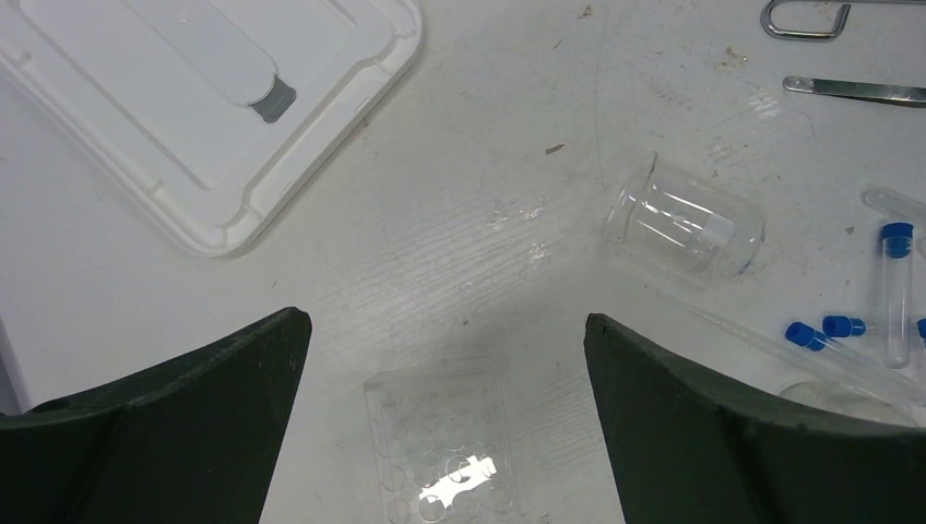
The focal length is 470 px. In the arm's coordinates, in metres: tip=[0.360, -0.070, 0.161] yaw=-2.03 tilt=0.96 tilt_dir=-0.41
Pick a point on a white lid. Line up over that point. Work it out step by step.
White lid: pixel (210, 93)
Spot straight below the gripper: (471, 312)
Offset right in the image ≈ -0.179 m
Offset up in the image ≈ 0.147 m
Image right, in the arm's axes = (cos(yaw), sin(yaw)) = (cos(-2.03), sin(-2.03)) = (-0.443, -0.896)
Image up, in the arm's axes = (-sin(yaw), cos(yaw)) = (0.896, -0.443)
Move = offset right * image right + offset up * image up = -0.179 * (-0.443, -0.896) + 0.147 * (0.896, -0.443) = (0.211, 0.095) m
Goal = tip + move = (0.360, -0.070) + (0.211, 0.095) = (0.571, 0.025) m
Length of the move = sqrt(0.211^2 + 0.095^2) = 0.231 m
Lined up before moving (within 0.02 m)? 0.231 >= 0.02, so no
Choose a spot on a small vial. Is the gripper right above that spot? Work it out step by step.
Small vial: pixel (895, 231)
Spot straight below the gripper: (471, 312)
Offset right in the image ≈ 0.249 m
Offset up in the image ≈ 0.051 m
Image right, in the arm's axes = (cos(yaw), sin(yaw)) = (cos(-2.03), sin(-2.03)) = (-0.443, -0.896)
Image up, in the arm's axes = (-sin(yaw), cos(yaw)) = (0.896, -0.443)
Move = offset right * image right + offset up * image up = 0.249 * (-0.443, -0.896) + 0.051 * (0.896, -0.443) = (-0.065, -0.246) m
Goal = tip + move = (0.360, -0.070) + (-0.065, -0.246) = (0.295, -0.316) m
Length of the move = sqrt((-0.065)^2 + (-0.246)^2) = 0.254 m
Lined up (within 0.02 m)? 0.254 >= 0.02, so no
